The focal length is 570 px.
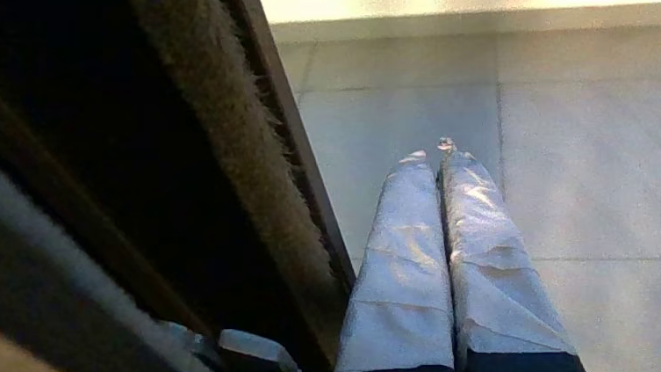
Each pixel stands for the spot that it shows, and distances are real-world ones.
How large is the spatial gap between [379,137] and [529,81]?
459mm

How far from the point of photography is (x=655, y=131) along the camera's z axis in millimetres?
1389

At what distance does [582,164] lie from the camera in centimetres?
137.6

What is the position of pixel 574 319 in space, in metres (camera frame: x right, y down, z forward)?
(0.520, 0.285, 1.160)

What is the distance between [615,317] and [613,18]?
0.955 meters

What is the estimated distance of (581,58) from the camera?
5.197 feet

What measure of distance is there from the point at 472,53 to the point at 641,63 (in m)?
0.476

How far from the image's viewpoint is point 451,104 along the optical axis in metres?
1.576

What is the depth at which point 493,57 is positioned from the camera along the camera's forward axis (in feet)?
5.409

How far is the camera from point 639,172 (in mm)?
1329

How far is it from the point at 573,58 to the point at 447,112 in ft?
1.353

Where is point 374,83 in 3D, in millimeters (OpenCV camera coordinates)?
(130, -299, 1679)

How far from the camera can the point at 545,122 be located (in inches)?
58.08

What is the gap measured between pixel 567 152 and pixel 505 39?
0.467 m

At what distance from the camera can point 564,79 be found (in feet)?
5.090

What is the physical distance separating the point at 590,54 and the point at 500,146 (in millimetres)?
432

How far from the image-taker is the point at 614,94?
1483 millimetres

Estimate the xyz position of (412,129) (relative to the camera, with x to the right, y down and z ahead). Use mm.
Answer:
(223, -153, 1548)
